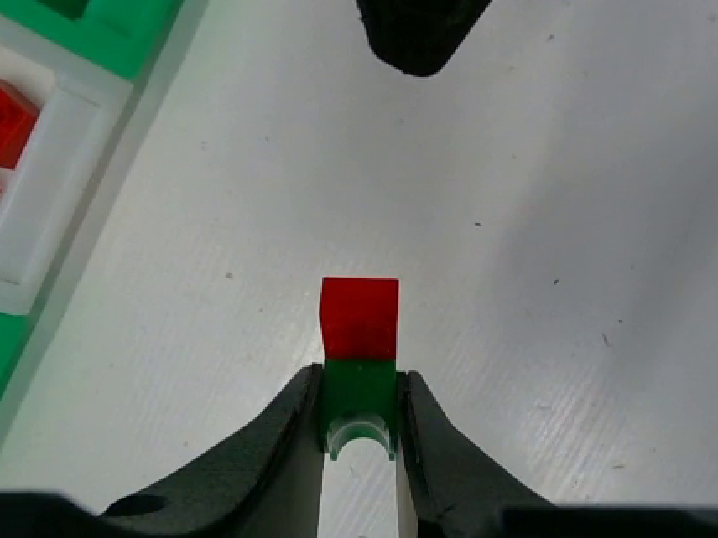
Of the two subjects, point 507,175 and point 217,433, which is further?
point 217,433

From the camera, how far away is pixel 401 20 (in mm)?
107

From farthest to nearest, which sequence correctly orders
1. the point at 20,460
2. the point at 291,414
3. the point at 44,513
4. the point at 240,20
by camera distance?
the point at 20,460, the point at 240,20, the point at 291,414, the point at 44,513

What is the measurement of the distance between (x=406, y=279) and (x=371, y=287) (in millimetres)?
172

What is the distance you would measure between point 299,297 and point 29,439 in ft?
0.545

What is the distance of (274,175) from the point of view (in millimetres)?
318

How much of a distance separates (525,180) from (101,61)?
7.57 inches

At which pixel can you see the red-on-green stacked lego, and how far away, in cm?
(358, 349), 14.0 cm

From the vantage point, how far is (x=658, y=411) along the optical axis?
28.6cm

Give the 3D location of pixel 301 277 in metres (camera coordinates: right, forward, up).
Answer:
(-0.027, 0.316, -0.004)

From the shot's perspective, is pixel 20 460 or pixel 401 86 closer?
pixel 401 86

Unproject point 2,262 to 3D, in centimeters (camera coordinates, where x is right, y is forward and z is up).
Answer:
(-15.9, 30.0, 0.3)

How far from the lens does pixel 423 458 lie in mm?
90

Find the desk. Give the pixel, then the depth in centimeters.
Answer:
(658, 232), 28.5 centimeters

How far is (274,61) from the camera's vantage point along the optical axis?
31.7 centimetres

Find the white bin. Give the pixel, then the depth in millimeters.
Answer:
(51, 215), 304 millimeters

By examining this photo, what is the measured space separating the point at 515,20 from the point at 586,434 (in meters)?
0.190

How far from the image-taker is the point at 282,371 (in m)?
0.319

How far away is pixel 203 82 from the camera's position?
0.324m

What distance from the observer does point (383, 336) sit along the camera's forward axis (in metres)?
0.139
